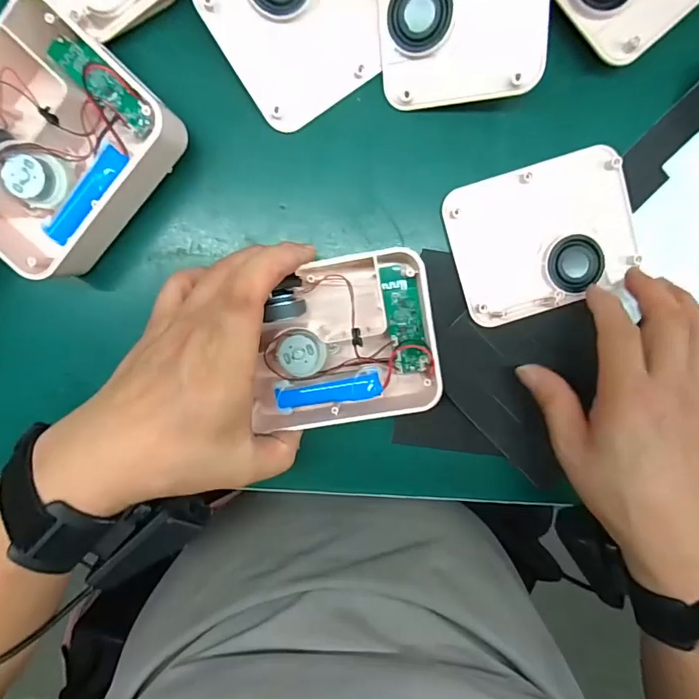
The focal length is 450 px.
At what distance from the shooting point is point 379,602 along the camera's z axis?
263 mm

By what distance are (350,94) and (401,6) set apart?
0.183 feet

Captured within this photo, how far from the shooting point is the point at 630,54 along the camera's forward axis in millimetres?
284

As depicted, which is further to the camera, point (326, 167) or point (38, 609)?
point (326, 167)

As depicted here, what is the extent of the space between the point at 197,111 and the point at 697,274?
371mm

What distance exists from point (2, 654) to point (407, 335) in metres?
0.28

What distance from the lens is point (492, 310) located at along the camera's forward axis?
1.032 feet

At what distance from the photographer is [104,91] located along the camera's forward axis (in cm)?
26.5

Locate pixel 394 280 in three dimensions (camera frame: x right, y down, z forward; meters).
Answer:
(0.029, -0.044, 0.288)

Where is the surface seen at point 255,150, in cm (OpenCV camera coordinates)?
(-6.2, -13.1, 29.6)

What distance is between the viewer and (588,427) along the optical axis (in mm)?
265

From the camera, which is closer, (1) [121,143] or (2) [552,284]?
(1) [121,143]

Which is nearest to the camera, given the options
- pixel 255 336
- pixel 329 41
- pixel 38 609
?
pixel 255 336

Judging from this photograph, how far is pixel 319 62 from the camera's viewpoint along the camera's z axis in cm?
29.0

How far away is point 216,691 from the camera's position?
218 millimetres

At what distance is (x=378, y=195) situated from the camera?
311 millimetres

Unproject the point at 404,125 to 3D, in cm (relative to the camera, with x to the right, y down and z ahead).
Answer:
(3.7, -15.1, 30.4)

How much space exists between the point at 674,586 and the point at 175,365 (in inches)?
11.14

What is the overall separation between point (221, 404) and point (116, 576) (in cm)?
12.4

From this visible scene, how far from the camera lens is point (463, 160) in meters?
0.31

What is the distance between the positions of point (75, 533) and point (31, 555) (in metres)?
0.02

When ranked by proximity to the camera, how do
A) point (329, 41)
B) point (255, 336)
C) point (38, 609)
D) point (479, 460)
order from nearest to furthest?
point (255, 336) < point (38, 609) < point (329, 41) < point (479, 460)

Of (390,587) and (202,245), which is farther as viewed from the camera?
(202,245)
